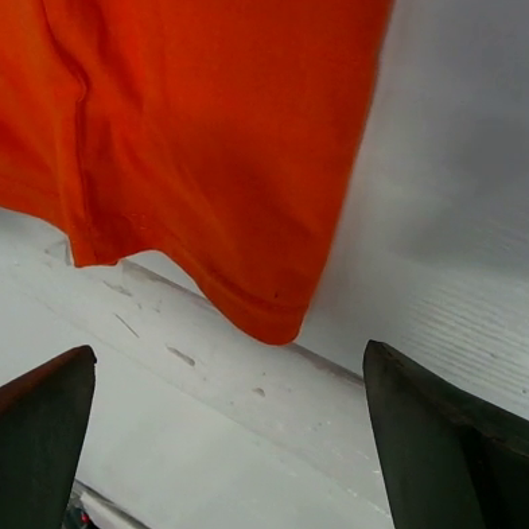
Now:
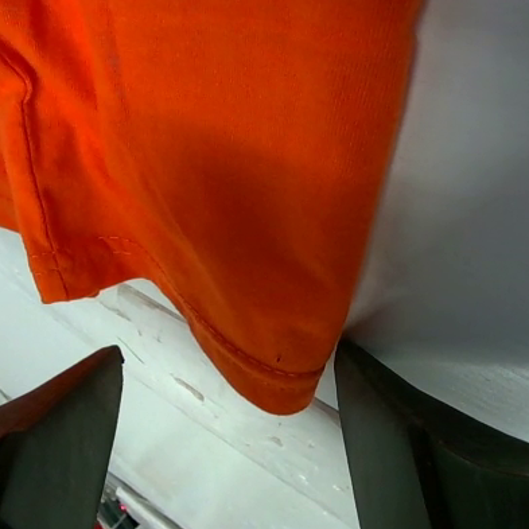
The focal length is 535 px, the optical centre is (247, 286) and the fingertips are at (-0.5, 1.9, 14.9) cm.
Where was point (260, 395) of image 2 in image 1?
[259, 329]
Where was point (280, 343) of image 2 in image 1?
[278, 283]
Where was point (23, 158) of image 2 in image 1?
[72, 146]
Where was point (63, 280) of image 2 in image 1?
[94, 248]
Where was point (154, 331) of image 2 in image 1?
[153, 303]
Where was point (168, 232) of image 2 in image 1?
[192, 202]
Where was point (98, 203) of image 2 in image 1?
[125, 186]
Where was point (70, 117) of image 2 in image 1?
[112, 115]
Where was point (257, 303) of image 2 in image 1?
[262, 252]
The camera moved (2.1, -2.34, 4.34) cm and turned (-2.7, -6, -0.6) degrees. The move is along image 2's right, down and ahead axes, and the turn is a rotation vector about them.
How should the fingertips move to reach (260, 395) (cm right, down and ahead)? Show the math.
Same point in image 1: (259, 329)
Lens distortion: small
Without the rotation = (259, 329) rotated by (2.7, 6, 0.6) degrees = (315, 304)
Parallax in y = 304 − 395 = -91 px
Pixels from centre = 304 − 286 = 18 px
Depth = (focal length × move down − pixels from centre × move ahead) ÷ parallax = (535 × (-2.34) − 18 × 4.34) ÷ (-91) = (-1251.9 − 78.12) ÷ (-91) = -1330.02 ÷ (-91) = 14.6 cm
Right of the camera = (x − centre x) × depth ÷ focal length = (260 − 247) × 14.6 ÷ 535 = 0.4 cm
Down from the camera = (y − centre y) × depth ÷ focal length = (395 − 286) × 14.6 ÷ 535 = 3.0 cm
From the fingertips = (right, down, depth) − fingertips = (0.4, 3.0, 14.6) − (-0.5, 1.9, 14.9) = (0.9, 1.1, -0.3) cm
If I closed now, would that point be between the fingertips? yes
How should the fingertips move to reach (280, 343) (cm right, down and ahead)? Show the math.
Same point in image 1: (278, 283)
Lens distortion: small
Without the rotation = (278, 283) rotated by (2.7, 6, 0.6) degrees = (335, 258)
Parallax in y = 258 − 343 = -85 px
Pixels from centre = 258 − 286 = -28 px
Depth = (focal length × move down − pixels from centre × move ahead) ÷ parallax = (535 × (-2.34) − (-28) × 4.34) ÷ (-85) = (-1251.9 − (-121.52)) ÷ (-85) = -1130.38 ÷ (-85) = 13.3 cm
Right of the camera = (x − centre x) × depth ÷ focal length = (280 − 247) × 13.3 ÷ 535 = 0.8 cm
Down from the camera = (y − centre y) × depth ÷ focal length = (343 − 286) × 13.3 ÷ 535 = 1.4 cm
From the fingertips = (right, down, depth) − fingertips = (0.8, 1.4, 13.3) − (-0.5, 1.9, 14.9) = (1.3, -0.5, -1.6) cm
If I closed now, would that point be between the fingertips? maybe
